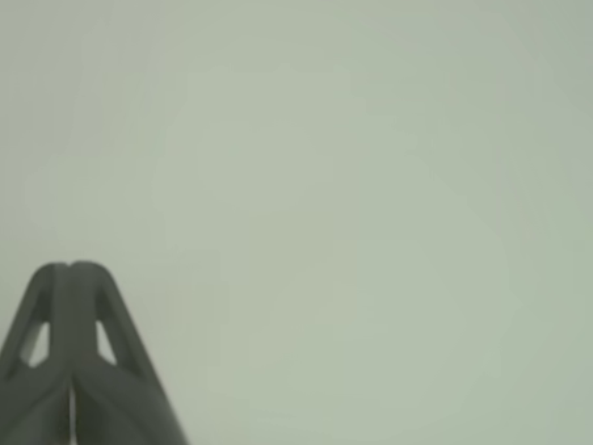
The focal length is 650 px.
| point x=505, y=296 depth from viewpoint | 866 mm |
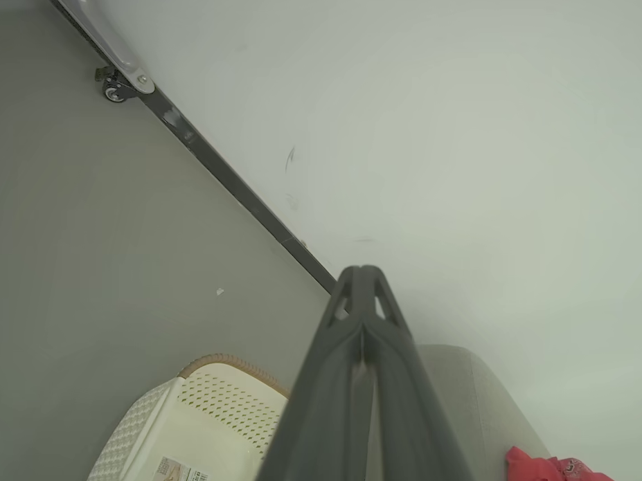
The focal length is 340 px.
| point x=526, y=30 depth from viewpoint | 467 mm |
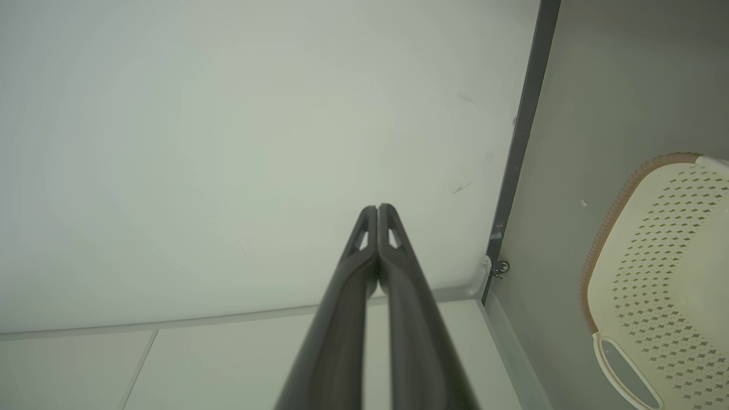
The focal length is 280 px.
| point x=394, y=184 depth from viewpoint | 749 mm |
